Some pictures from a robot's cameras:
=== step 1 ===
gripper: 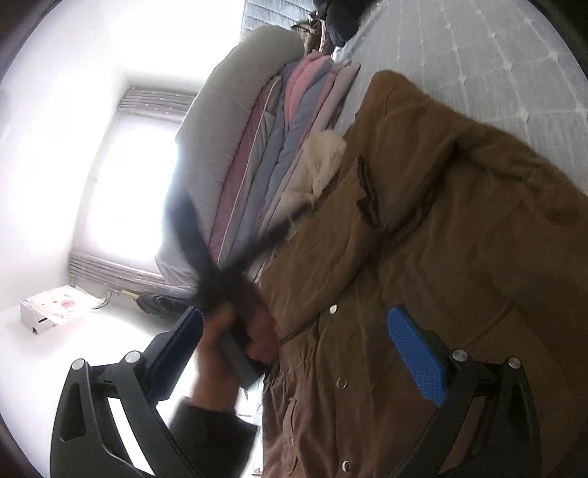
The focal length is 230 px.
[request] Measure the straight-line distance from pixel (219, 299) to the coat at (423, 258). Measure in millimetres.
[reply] About 217mm.
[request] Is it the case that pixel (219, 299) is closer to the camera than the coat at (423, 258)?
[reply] No.
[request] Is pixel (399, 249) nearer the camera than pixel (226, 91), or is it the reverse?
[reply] Pixel (399, 249).
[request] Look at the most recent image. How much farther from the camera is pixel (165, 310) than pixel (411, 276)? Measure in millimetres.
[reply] About 1865mm.
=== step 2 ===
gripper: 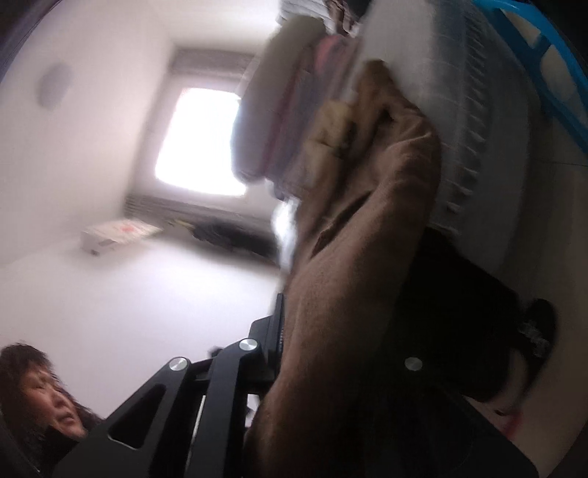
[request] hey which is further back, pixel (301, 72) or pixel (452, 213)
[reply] Pixel (301, 72).
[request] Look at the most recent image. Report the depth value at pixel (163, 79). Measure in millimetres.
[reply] About 2285mm.
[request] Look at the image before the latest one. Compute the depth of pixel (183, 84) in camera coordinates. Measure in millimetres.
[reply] About 2092mm.
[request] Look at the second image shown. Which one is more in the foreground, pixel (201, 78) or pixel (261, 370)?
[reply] Pixel (261, 370).
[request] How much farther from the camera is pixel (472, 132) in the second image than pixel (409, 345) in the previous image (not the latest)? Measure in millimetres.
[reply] 112mm.
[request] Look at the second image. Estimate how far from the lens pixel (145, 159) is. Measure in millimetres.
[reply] About 2576mm.
